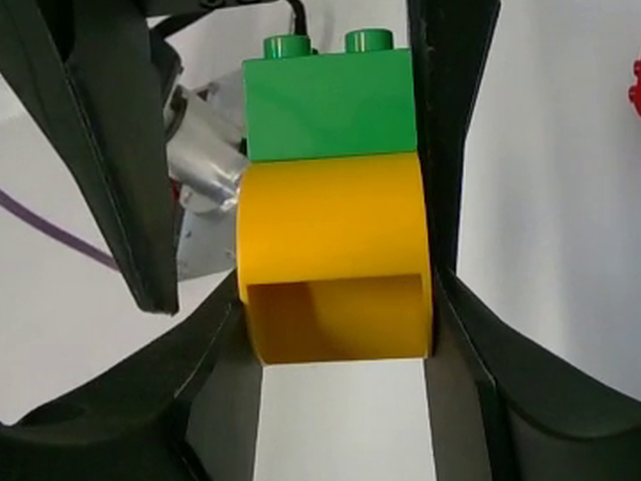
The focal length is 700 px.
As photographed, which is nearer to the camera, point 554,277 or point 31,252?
point 554,277

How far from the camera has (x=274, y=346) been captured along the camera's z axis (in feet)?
0.41

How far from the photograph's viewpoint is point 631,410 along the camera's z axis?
0.240ft

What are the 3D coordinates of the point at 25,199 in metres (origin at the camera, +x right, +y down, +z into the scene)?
(-0.341, -0.048, 0.824)

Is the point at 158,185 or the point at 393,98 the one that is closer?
the point at 393,98

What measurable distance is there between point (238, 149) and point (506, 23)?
23.0cm

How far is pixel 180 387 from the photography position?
0.09 meters

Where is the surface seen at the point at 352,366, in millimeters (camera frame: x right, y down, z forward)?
(20, 77, 440)

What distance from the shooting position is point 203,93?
65.4 cm

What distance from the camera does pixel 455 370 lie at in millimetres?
102

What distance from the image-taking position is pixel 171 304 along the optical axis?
0.17 metres

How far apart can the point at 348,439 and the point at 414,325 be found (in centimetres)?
31.6

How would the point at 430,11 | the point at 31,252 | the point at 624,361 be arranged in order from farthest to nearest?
the point at 31,252
the point at 624,361
the point at 430,11

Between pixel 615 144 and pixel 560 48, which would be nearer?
pixel 615 144

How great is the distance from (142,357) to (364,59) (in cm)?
6.6

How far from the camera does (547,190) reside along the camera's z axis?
398 mm

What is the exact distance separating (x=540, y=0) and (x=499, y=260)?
18.7 cm

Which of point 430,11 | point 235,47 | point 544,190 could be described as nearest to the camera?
point 430,11

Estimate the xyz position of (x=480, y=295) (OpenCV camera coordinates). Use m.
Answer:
(0.092, 0.031, 0.401)

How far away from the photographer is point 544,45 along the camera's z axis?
43.9 centimetres

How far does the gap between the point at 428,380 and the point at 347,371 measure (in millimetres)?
309

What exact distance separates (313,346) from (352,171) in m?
0.03

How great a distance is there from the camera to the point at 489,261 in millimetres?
406
